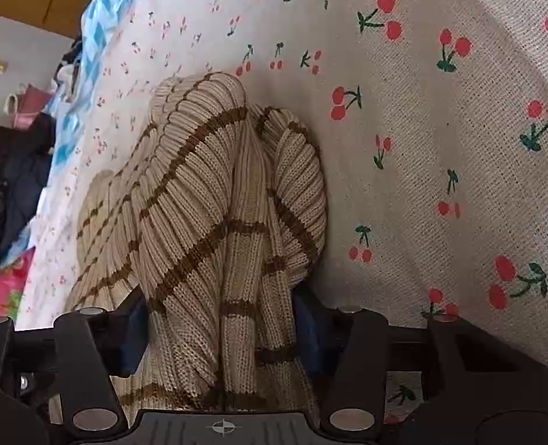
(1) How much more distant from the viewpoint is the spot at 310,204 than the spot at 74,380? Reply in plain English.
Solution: It's 7.0 centimetres deeper.
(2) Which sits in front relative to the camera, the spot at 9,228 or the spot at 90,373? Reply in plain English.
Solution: The spot at 90,373 is nearer the lens.
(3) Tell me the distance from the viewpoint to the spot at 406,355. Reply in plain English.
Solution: Looks like 8.6 centimetres.
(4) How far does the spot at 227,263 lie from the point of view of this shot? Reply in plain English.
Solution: Roughly 11.8 centimetres.
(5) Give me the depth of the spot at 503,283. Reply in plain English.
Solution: 7.7 centimetres from the camera.
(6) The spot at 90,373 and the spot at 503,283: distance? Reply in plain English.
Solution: Estimated: 7.8 centimetres.
